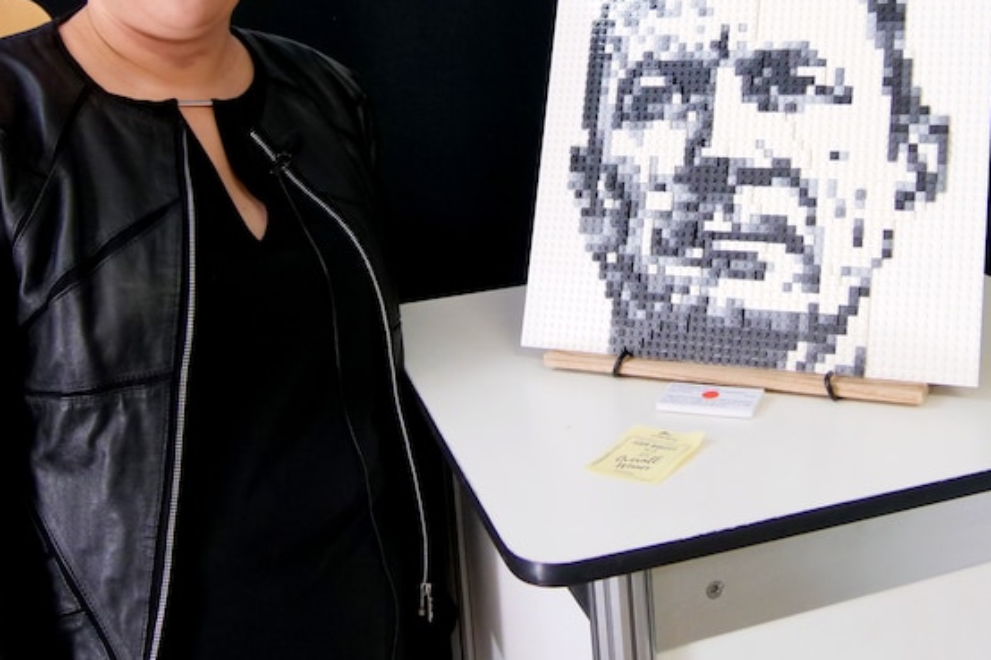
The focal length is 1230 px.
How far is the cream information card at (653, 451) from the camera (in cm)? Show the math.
Edges: (589, 469), (703, 436)
True size ≈ 11.3 cm
Apparent size = √((703 − 589)² + (469 − 436)²) = 119 px
Depth = focal length × true size / apparent size = 1230 × 11.3 / 119 = 116.8 cm
